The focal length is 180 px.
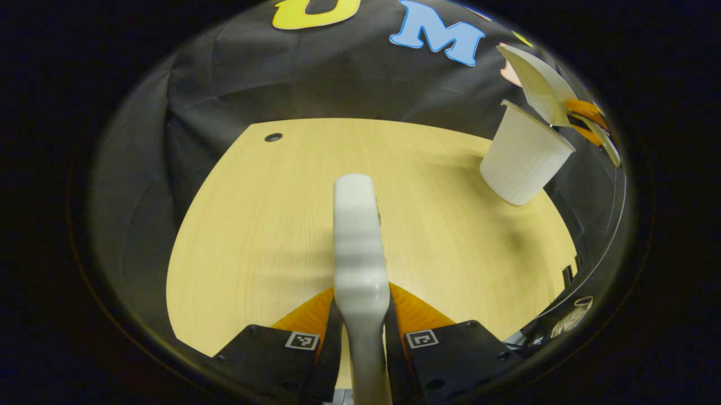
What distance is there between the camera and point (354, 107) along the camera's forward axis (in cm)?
57.8

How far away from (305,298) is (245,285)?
0.098m

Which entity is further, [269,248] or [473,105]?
[473,105]

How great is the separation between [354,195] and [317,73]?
1.939 ft

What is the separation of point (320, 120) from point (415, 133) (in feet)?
1.148

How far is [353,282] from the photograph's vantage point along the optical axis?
10.4cm

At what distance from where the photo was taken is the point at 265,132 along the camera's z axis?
0.513 m

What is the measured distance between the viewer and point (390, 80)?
47.7 centimetres

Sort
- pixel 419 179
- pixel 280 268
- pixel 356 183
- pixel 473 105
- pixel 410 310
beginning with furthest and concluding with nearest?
pixel 473 105 > pixel 419 179 > pixel 280 268 > pixel 356 183 > pixel 410 310

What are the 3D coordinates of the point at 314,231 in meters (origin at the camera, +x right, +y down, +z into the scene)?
(-0.073, 0.048, 0.286)

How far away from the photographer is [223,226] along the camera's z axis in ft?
0.892

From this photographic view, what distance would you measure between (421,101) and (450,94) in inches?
5.40

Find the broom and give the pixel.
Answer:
[356, 241]

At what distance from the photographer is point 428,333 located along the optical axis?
2.47 inches

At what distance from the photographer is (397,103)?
1.855ft

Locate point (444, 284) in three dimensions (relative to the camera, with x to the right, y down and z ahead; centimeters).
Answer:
(13.5, 14.3, 23.8)

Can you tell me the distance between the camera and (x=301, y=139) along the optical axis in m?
0.477

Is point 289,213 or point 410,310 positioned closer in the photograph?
point 410,310
